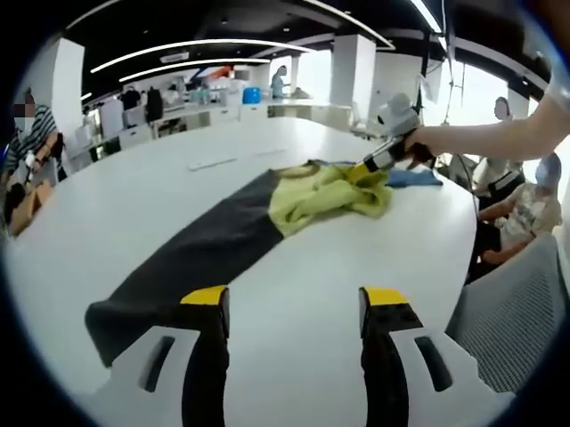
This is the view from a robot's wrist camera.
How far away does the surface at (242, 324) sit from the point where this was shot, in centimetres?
Roughly 16.3 cm

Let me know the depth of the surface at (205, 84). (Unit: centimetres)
Roughly 444.7 cm

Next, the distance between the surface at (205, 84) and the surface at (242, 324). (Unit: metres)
Roughly 6.430 m

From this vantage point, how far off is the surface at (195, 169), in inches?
Roughly 17.1 in

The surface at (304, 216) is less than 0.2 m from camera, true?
No

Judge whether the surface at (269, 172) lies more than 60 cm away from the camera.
No

